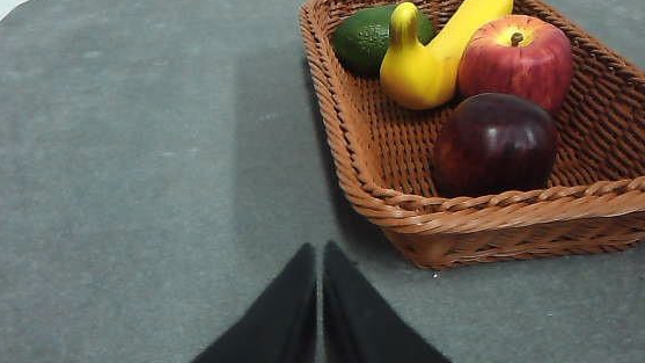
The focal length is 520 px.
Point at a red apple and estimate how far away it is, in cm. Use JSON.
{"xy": [515, 58], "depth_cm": 32.1}
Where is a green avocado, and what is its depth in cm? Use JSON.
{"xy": [372, 35], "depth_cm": 41.1}
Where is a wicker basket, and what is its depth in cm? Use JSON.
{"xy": [474, 212], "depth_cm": 21.9}
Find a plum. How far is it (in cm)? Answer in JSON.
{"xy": [497, 144], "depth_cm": 26.4}
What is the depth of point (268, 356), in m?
0.077
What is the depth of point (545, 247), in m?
0.266
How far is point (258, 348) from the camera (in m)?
0.079
